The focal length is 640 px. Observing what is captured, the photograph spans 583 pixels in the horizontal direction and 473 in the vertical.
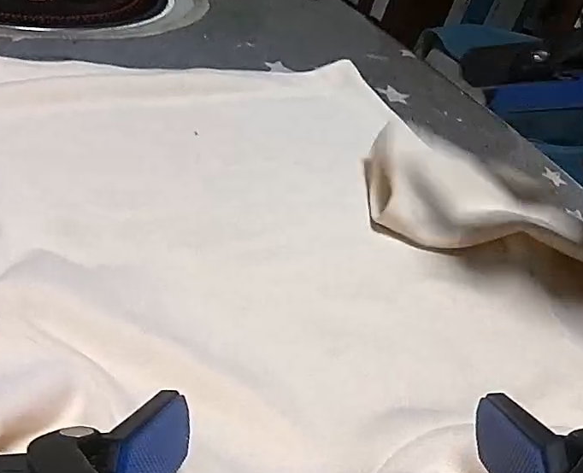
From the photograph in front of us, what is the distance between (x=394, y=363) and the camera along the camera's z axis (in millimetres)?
236

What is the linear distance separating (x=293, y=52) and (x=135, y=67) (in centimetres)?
15.6

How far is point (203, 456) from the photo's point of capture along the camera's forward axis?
177mm

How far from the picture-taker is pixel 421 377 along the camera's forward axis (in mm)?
233

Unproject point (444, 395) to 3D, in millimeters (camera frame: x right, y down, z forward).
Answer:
(57, 60, 228)

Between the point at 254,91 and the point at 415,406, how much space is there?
237 millimetres

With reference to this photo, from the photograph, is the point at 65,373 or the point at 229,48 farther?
the point at 229,48

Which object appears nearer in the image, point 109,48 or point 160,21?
point 109,48

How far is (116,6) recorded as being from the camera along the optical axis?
482 mm

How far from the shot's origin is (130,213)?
0.261 metres

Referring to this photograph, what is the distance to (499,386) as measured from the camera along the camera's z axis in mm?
241

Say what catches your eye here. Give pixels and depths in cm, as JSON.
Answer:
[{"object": "cream sweater", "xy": [193, 230], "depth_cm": 26.5}]

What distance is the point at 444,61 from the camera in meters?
1.335

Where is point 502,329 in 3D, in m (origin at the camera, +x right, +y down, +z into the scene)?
(0.094, 0.042, 0.271)

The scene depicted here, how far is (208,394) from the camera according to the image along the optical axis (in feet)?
0.648

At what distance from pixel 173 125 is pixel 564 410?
23.5cm

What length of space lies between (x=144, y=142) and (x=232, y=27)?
22.6 centimetres

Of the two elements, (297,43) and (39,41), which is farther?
(297,43)
